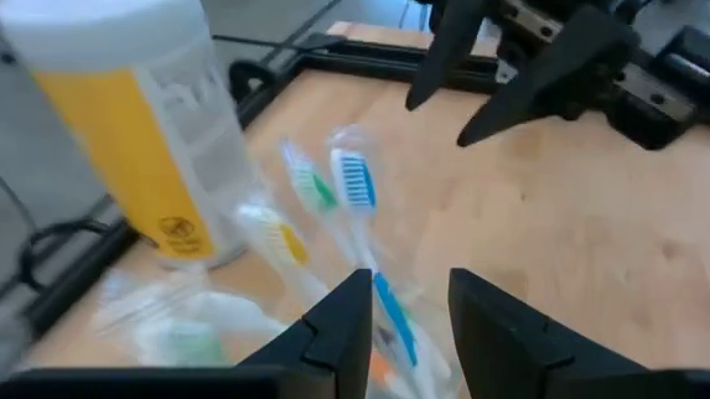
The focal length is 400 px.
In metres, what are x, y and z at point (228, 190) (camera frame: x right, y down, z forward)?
(-0.098, -0.007, 0.316)

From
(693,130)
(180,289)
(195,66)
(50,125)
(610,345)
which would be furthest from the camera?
(50,125)

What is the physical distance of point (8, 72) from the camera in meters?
2.56

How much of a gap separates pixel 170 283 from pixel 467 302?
0.32 metres

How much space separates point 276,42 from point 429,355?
2816 mm

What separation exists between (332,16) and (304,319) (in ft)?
10.69

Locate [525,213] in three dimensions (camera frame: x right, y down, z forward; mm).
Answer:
(164, 14, 376)

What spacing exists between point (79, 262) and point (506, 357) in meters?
0.38

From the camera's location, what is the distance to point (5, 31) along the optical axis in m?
0.22

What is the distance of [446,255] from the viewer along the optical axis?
34.7cm

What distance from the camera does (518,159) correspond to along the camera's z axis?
434 mm

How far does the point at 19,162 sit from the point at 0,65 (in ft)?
4.09

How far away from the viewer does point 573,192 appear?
0.39 meters

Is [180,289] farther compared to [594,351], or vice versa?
[180,289]

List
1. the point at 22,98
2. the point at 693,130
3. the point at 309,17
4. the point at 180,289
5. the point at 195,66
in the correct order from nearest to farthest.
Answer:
the point at 195,66 → the point at 180,289 → the point at 693,130 → the point at 22,98 → the point at 309,17

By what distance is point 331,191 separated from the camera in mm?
184

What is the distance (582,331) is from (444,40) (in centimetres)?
23.9

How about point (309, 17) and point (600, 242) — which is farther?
point (309, 17)

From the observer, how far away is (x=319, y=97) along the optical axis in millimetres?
552

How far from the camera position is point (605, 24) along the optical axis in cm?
16.3

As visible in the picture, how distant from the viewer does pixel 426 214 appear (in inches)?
15.13

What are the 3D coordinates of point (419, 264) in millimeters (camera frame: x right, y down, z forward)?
(56, 56, 342)

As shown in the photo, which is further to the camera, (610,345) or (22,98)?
(22,98)
